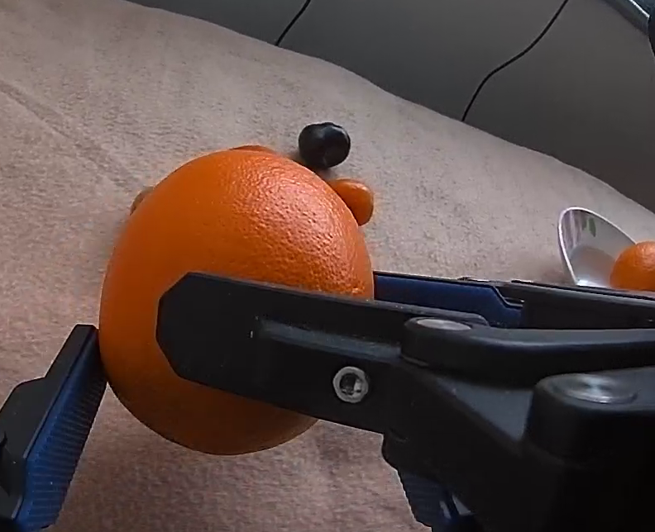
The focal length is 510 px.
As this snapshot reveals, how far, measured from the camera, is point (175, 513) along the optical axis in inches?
5.25

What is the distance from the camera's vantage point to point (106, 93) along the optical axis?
9.23 inches

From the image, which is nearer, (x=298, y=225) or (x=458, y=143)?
(x=298, y=225)

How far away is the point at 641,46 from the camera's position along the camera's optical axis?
0.544 meters

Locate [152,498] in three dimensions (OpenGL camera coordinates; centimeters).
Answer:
(-4.8, -7.0, -13.3)

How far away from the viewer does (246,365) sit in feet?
0.259

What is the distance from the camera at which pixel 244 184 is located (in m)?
0.104

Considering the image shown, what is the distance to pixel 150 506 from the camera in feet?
0.430

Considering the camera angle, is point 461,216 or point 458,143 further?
point 458,143

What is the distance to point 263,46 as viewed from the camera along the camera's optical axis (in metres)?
0.342

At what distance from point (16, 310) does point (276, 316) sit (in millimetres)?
115

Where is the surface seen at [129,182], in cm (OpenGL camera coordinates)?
(-8.6, 3.6, -20.7)

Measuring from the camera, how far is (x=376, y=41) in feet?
1.623

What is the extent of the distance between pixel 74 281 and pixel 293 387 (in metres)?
0.125

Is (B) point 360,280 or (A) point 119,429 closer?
(B) point 360,280

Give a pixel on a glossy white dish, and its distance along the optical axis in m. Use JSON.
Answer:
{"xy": [588, 243], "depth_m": 0.347}

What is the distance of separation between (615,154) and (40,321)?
30.50 inches

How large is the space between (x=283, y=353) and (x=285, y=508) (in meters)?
0.102
